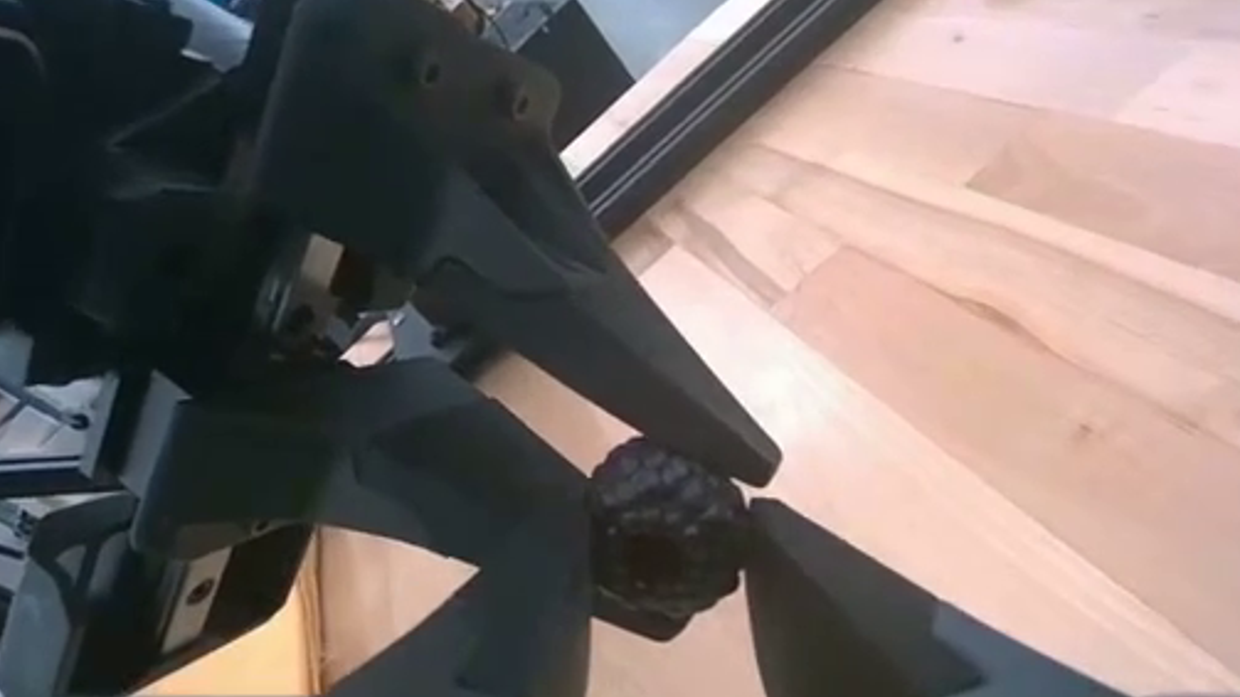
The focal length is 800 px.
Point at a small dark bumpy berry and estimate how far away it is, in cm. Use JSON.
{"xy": [669, 515], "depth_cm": 10.3}
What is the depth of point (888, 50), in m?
0.444
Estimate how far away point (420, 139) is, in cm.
11.3
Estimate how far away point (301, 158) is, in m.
0.115
